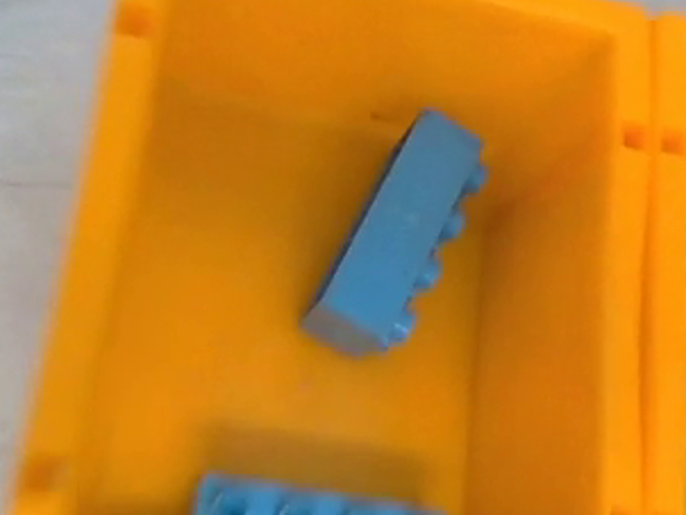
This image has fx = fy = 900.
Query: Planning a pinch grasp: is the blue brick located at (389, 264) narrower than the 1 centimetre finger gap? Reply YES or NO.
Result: NO
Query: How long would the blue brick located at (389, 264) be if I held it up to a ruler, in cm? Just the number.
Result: 6.7
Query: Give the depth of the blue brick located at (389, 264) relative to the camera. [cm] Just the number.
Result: 22.7
